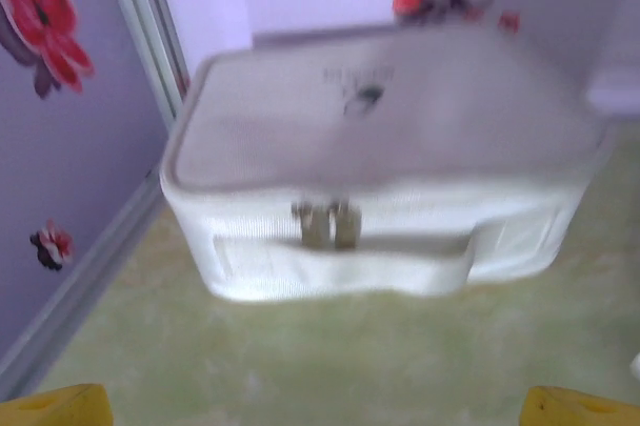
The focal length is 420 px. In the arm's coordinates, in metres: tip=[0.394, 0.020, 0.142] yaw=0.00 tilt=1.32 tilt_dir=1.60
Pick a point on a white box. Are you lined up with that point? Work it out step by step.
White box: pixel (383, 179)
Going straight down, the gripper lands: below the image
Error right in the image ~ 0.031 m
Error up in the image ~ 0.130 m
Image right, in the arm's axes = (cos(yaw), sin(yaw)) = (cos(0.00), sin(0.00)) = (1.000, 0.000)
Image up, in the arm's axes = (-sin(yaw), cos(yaw)) = (0.000, 1.000)
Move = error right * image right + error up * image up = 0.031 * (1.000, 0.000) + 0.130 * (0.000, 1.000) = (0.031, 0.130) m
New position = tip + move = (0.394, 0.020) + (0.031, 0.130) = (0.425, 0.150) m
Length of the move = sqrt(0.031**2 + 0.130**2) = 0.134 m
Lined up (within 0.02 m)? 0.134 >= 0.02, so no
